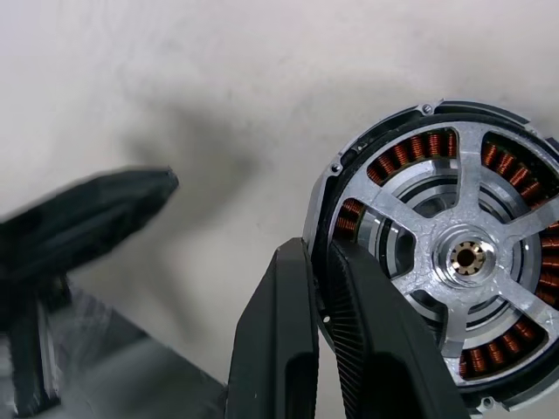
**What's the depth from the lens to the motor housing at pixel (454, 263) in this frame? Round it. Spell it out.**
Nine centimetres

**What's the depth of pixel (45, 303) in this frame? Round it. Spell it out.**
Fourteen centimetres

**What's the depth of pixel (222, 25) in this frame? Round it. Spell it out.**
Twenty-two centimetres

